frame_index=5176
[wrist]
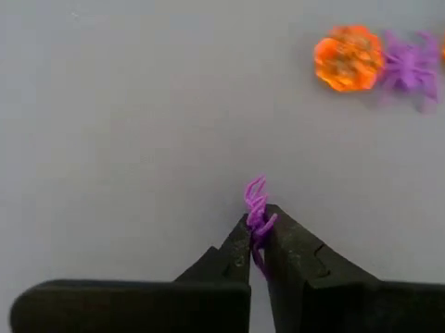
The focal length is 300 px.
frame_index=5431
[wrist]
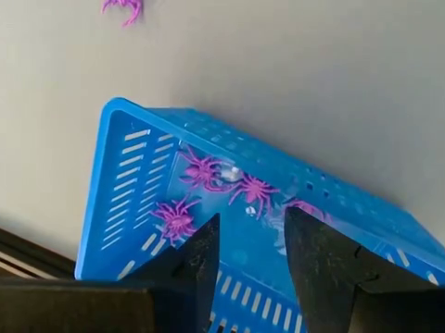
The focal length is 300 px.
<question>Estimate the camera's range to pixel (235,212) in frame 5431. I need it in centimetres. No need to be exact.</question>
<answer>18 cm</answer>
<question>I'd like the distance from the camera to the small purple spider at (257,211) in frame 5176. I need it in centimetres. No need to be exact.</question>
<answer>10 cm</answer>
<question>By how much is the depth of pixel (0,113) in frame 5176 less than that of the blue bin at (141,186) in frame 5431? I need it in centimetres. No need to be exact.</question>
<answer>5 cm</answer>
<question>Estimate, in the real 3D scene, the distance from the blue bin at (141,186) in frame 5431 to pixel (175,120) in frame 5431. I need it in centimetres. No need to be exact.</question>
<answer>6 cm</answer>
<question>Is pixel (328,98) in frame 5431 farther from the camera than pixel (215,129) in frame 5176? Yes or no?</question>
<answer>Yes</answer>
